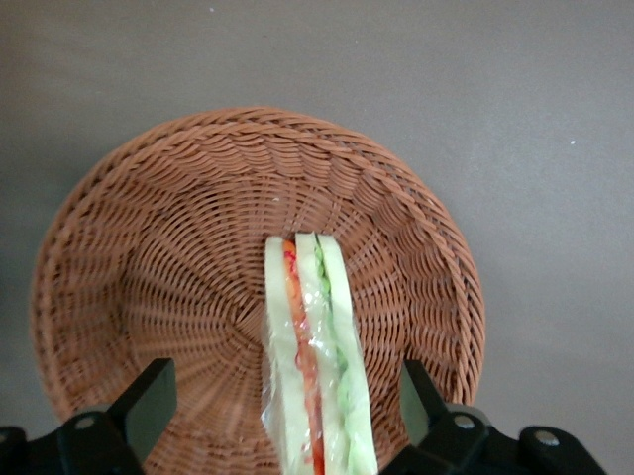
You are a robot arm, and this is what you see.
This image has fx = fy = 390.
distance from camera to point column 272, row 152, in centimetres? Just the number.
24.1

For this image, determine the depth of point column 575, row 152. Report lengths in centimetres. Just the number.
27.1

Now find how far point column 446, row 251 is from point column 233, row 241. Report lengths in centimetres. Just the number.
14.4

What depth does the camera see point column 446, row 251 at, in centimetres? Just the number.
22.5

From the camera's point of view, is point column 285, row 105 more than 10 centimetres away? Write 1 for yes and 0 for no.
1

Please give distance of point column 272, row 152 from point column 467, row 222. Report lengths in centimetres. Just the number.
14.9

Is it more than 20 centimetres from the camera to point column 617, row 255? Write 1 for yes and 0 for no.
1

